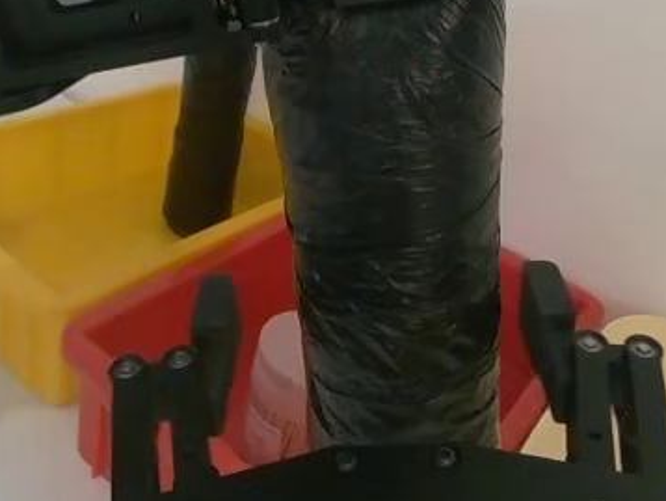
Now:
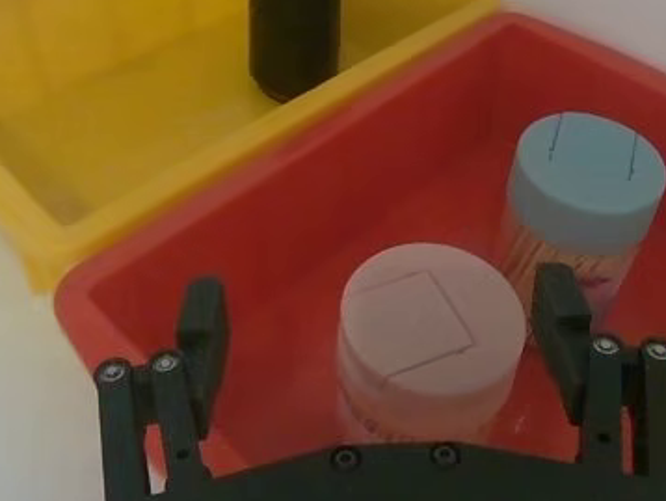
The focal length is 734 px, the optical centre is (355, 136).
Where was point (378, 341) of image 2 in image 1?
[286, 361]
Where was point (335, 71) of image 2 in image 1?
[229, 216]
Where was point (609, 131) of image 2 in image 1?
hidden
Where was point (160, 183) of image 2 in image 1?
[128, 271]
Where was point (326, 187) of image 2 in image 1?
[234, 287]
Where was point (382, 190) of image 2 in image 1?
[268, 298]
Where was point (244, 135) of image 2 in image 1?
[184, 244]
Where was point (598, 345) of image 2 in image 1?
on the gripper
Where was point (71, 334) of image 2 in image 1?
[76, 360]
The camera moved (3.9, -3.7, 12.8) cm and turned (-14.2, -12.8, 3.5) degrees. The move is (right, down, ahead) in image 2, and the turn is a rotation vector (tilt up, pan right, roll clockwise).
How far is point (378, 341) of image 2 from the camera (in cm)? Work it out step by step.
In image 1: (286, 361)
Lens distortion: small
Without the rotation = (286, 361) rotated by (14.2, 12.8, -3.5) degrees = (459, 171)
Parallax in y = 171 − 341 = -170 px
Pixels from centre = 171 − 136 = 35 px
Depth = (focal length × move down − pixels from centre × move ahead) / parallax = (734 × (-3.7) − 35 × 12.8) / (-170) = (-2715.8 − 448) / (-170) = -3163.8 / (-170) = 18.6 cm
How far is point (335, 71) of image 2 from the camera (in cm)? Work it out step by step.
In image 1: (229, 216)
Lens distortion: small
Without the rotation = (229, 216) rotated by (14.2, 12.8, -3.5) degrees = (394, 35)
Parallax in x = 394 − 335 = 59 px
Pixels from centre = 394 − 355 = 39 px
Depth = (focal length × move right − pixels from centre × move ahead) / parallax = (734 × 3.9 − 39 × 12.8) / 59 = (2862.6 − 499.2) / 59 = 2363.4 / 59 = 40.1 cm
